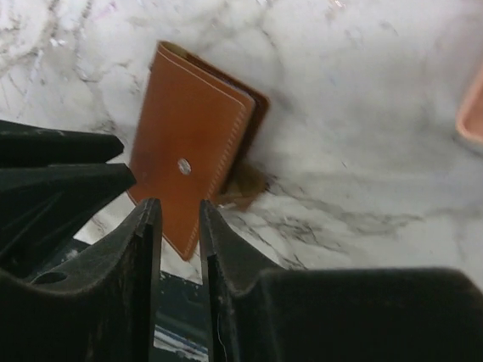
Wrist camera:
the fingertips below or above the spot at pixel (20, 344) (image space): above
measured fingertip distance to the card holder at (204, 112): 0.058 m
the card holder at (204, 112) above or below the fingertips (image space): above
